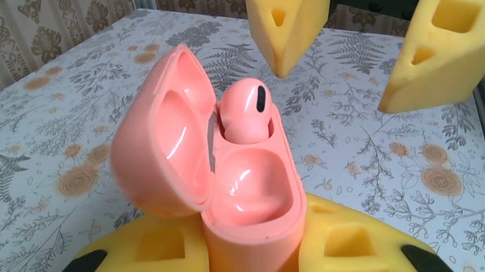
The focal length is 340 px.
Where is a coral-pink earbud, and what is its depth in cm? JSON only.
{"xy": [245, 104], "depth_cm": 9.0}
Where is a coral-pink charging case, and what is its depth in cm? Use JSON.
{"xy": [242, 203], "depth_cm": 7.2}
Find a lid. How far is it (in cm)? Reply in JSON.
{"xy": [161, 150], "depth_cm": 5.4}
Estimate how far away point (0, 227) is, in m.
0.333
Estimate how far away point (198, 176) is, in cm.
6.6
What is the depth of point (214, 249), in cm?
6.2
